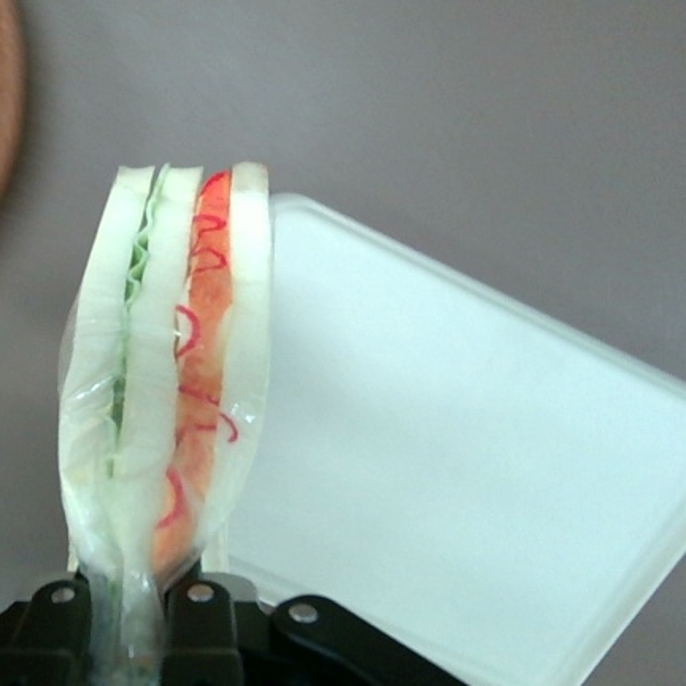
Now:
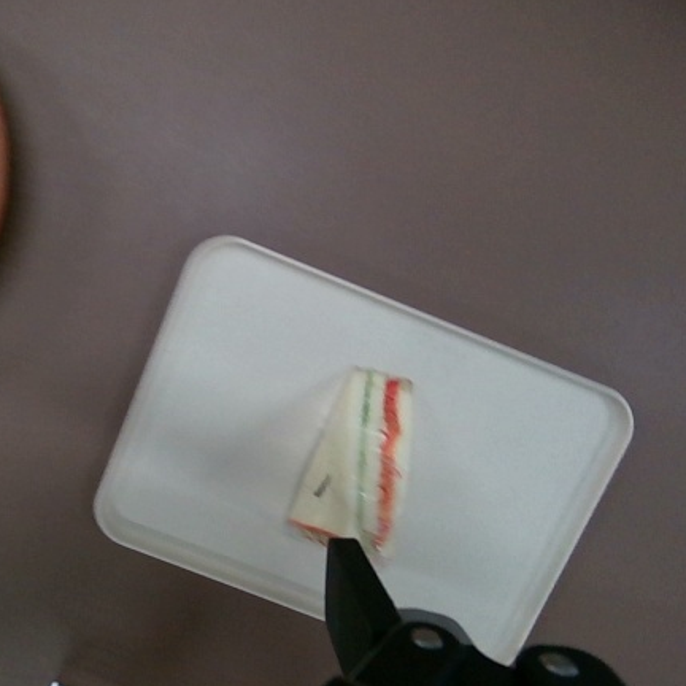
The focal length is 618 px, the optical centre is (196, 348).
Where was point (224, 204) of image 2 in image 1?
[291, 154]
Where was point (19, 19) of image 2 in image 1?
out of view
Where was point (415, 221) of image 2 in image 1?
[526, 191]
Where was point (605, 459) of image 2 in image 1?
out of view
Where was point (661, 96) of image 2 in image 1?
out of view
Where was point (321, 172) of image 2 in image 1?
[417, 121]
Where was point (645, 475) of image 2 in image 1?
out of view
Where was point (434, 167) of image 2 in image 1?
[560, 123]
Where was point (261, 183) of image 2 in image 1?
[339, 130]
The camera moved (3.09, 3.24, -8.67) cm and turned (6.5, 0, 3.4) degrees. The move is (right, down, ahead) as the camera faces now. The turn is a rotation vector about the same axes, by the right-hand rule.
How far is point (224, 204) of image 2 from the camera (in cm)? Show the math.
Match in image 1: (291, 154)
Lens distortion: small
With the camera's turn undone = (291, 154) rotated by (-6.5, 0, -3.4) degrees = (279, 224)
Parallax in x = 279 − 224 = 55 px
Pixels from centre = 279 − 196 = 83 px
Depth = (focal length × move right − pixels from centre × move ahead) ÷ parallax = (618 × 3.09 − 83 × (-8.67)) ÷ 55 = (1909.62 − (-719.61)) ÷ 55 = 2629.23 ÷ 55 = 47.8 cm
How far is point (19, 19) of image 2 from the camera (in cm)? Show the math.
Match in image 1: out of view, so can't triangulate
Depth ≈ 46.0 cm
